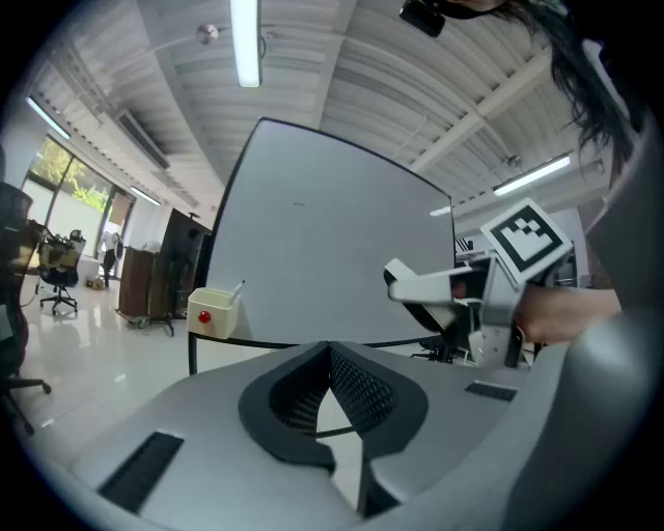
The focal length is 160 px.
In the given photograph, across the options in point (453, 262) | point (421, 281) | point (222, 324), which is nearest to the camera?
point (421, 281)

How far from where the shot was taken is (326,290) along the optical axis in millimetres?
512

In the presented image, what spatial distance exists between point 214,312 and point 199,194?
4.604m

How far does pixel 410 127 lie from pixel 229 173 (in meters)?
3.071

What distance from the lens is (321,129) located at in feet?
5.335

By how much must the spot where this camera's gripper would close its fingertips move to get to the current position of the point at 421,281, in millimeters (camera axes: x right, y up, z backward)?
(83, 36, -38)

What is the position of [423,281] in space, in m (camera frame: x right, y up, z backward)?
(0.093, -0.017, -0.146)

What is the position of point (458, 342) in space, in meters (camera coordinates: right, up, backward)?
(0.130, -0.081, -0.128)

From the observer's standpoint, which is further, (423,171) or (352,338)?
(423,171)

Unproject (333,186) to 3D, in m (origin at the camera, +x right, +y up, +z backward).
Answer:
(0.002, 0.298, -0.553)

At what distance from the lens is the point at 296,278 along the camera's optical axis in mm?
483

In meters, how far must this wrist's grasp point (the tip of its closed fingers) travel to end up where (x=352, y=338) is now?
0.473

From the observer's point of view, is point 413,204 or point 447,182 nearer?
point 413,204

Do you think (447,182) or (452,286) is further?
(447,182)

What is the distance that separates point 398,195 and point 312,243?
0.474 m

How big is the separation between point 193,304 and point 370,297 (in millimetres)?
540

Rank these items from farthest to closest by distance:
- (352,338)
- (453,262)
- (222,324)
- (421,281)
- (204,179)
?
(204,179) > (453,262) > (352,338) > (222,324) > (421,281)

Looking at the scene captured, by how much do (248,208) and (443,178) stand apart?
9.726ft

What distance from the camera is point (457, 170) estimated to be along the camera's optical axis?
1837mm

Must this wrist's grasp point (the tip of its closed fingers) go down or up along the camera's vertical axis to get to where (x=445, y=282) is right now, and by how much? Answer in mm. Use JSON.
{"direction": "up", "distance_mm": 37}

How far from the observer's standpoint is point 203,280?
0.386m

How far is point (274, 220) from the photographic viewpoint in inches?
18.68

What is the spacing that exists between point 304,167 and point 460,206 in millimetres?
3579

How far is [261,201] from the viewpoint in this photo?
0.465 meters

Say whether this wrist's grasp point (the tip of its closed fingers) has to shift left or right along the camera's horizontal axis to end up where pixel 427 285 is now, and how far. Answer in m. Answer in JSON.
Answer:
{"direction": "right", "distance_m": 0.087}

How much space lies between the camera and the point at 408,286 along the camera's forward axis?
159 mm

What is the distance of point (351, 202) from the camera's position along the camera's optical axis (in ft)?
1.877
